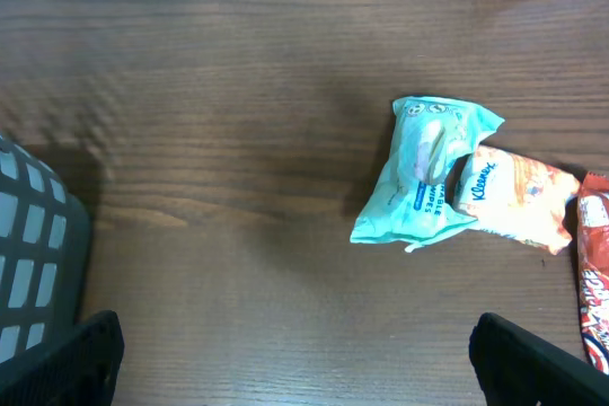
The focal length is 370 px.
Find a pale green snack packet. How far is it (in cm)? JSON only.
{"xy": [442, 129], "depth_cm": 24.0}
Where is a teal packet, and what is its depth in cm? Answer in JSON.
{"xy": [407, 214], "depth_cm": 22.6}
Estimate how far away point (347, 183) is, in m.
0.278
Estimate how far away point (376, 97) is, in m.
0.293
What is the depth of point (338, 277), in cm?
26.1
